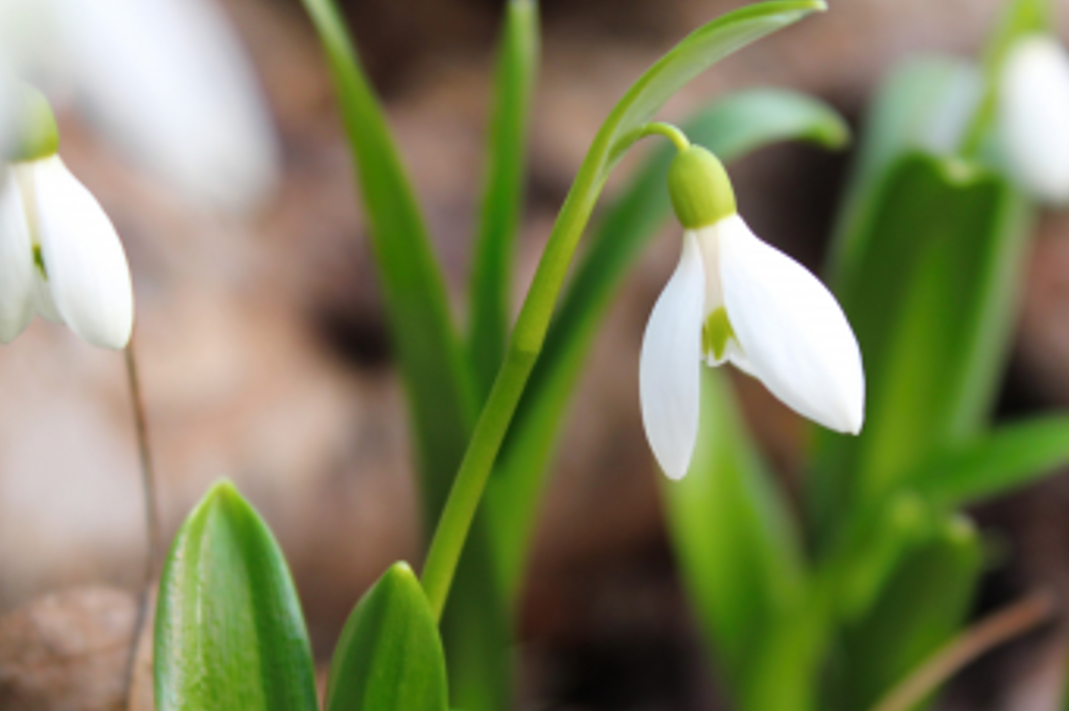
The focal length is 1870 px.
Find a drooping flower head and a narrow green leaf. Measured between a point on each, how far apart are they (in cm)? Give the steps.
Drooping flower head: at (741, 321), depth ≈ 15.7 cm
Narrow green leaf: at (562, 258), depth ≈ 16.2 cm
Offset in the image plane ≈ 1.6 cm
Depth offset = 16.2 - 15.7 = 0.5 cm
Total distance = sqrt(offset in the image plane^2 + depth offset^2) = sqrt(1.6^2 + 0.5^2) = 1.7 cm
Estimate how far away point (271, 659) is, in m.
0.178
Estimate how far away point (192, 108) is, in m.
0.151
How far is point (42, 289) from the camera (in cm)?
16.5
